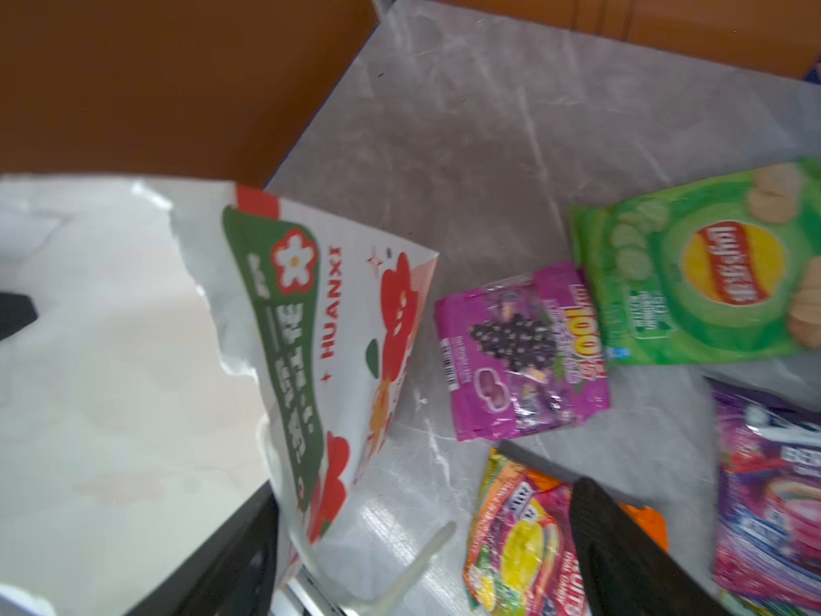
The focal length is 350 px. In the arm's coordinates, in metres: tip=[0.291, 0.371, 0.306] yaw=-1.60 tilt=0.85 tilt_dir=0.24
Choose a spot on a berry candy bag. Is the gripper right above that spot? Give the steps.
Berry candy bag: at (818, 507)
Going straight down, the gripper lands at: (505, 446)
Offset right in the picture ≈ 0.230 m
Offset up in the picture ≈ -0.038 m
Picture right, in the arm's axes = (cos(yaw), sin(yaw)) = (cos(-1.60), sin(-1.60)) = (-0.029, -1.000)
Picture up, in the arm's axes = (-sin(yaw), cos(yaw)) = (1.000, -0.029)
Move = offset right × picture right + offset up × picture up = 0.230 × (-0.029, -1.000) + (-0.038) × (1.000, -0.029) = (-0.045, -0.229) m
New position = tip + move = (0.291, 0.371) + (-0.045, -0.229) = (0.246, 0.142) m
Distance to move = √((-0.045)² + (-0.229)²) = 0.233 m
Lined up (within 0.02 m)? 0.233 ≥ 0.02, so no
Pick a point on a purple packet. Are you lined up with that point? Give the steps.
Purple packet: at (517, 330)
Going straight down, the gripper lands at: (505, 446)
Offset right in the picture ≈ 0.024 m
Offset up in the picture ≈ 0.098 m
Picture right, in the arm's axes = (cos(yaw), sin(yaw)) = (cos(-1.60), sin(-1.60)) = (-0.029, -1.000)
Picture up, in the arm's axes = (-sin(yaw), cos(yaw)) = (1.000, -0.029)
Move = offset right × picture right + offset up × picture up = 0.024 × (-0.029, -1.000) + 0.098 × (1.000, -0.029) = (0.097, -0.027) m
New position = tip + move = (0.291, 0.371) + (0.097, -0.027) = (0.388, 0.344) m
Distance to move = √(0.097² + (-0.027)²) = 0.101 m
Lined up (within 0.02 m)? 0.101 ≥ 0.02, so no
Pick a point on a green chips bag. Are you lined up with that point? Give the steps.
Green chips bag: at (719, 264)
Going straight down, the gripper lands at: (505, 446)
Offset right in the picture ≈ 0.220 m
Offset up in the picture ≈ 0.158 m
Picture right, in the arm's axes = (cos(yaw), sin(yaw)) = (cos(-1.60), sin(-1.60)) = (-0.029, -1.000)
Picture up, in the arm's axes = (-sin(yaw), cos(yaw)) = (1.000, -0.029)
Move = offset right × picture right + offset up × picture up = 0.220 × (-0.029, -1.000) + 0.158 × (1.000, -0.029) = (0.152, -0.225) m
New position = tip + move = (0.291, 0.371) + (0.152, -0.225) = (0.443, 0.146) m
Distance to move = √(0.152² + (-0.225)²) = 0.272 m
Lined up (within 0.02 m)? 0.272 ≥ 0.02, so no
